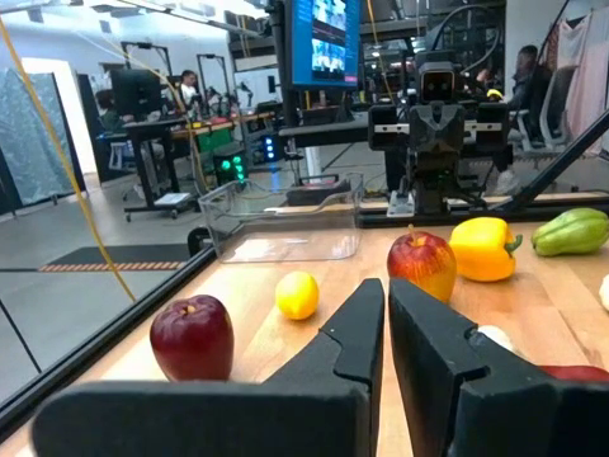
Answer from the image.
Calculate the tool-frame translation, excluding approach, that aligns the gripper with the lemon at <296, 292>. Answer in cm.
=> left 7.0 centimetres, down 16.7 centimetres
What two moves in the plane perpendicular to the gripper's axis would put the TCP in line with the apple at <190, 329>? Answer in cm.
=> left 14.2 centimetres, down 13.8 centimetres
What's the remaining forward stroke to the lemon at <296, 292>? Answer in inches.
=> 12.5 inches
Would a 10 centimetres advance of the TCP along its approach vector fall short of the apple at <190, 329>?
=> yes
